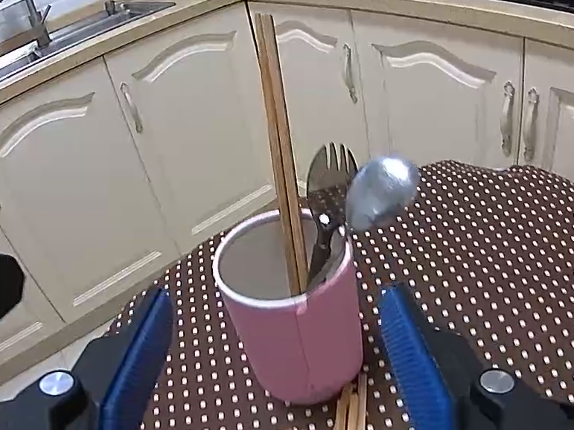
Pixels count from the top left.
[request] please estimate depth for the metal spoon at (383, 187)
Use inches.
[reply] 9.7
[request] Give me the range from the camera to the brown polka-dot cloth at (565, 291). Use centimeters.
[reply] 30.5
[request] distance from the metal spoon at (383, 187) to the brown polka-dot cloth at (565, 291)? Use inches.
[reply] 7.9
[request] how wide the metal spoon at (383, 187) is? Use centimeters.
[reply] 3.3
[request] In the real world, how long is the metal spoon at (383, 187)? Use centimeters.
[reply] 4.8
